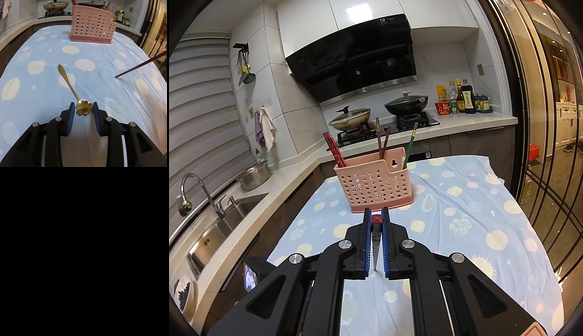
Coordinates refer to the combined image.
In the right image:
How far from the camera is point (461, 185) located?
432 mm

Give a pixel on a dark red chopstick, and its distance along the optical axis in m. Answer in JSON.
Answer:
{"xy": [376, 240], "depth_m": 0.115}

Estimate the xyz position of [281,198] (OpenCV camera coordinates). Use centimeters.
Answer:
(-41.4, 11.0, 60.6)

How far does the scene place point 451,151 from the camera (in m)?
0.861

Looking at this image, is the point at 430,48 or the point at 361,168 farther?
the point at 430,48

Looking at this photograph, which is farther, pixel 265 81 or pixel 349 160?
pixel 265 81

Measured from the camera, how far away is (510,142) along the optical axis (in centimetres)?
77.1

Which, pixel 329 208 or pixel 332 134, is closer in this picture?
pixel 329 208

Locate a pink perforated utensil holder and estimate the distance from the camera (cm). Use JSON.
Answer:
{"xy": [376, 181], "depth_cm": 40.4}

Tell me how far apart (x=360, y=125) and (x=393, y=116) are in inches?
14.89

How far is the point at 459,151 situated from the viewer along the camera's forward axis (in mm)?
855

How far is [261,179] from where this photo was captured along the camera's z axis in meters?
0.844

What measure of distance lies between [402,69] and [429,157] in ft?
2.507

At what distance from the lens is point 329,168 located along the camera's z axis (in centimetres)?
99.3

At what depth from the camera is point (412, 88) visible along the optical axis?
1224 mm

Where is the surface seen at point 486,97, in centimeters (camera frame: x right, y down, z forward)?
(81.2, -56.4, 88.5)

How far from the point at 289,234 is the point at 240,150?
3.217 feet

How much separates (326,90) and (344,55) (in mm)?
405

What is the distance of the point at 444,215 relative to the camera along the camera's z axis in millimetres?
353

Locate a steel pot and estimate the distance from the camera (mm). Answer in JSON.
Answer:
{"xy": [254, 176], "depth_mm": 785}
